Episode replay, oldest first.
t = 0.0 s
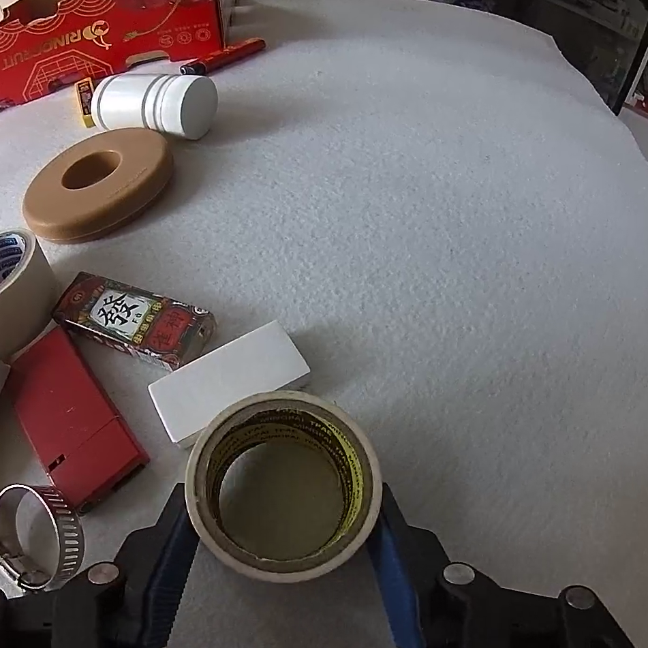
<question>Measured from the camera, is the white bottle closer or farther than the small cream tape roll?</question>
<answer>farther</answer>
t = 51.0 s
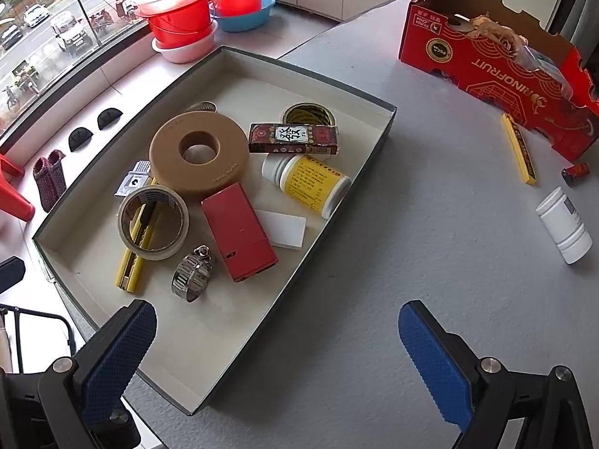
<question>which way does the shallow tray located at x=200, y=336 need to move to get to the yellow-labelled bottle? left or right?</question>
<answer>right</answer>
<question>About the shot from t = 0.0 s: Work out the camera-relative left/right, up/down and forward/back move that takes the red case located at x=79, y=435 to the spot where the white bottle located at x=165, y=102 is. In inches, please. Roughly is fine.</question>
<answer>0 right, 6 up, 2 forward</answer>
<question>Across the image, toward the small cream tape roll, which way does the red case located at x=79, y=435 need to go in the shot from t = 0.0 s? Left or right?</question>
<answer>right</answer>
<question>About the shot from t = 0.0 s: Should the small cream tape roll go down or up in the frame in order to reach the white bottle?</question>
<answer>up</answer>
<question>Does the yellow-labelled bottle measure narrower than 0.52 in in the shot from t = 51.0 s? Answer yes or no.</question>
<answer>No.</answer>
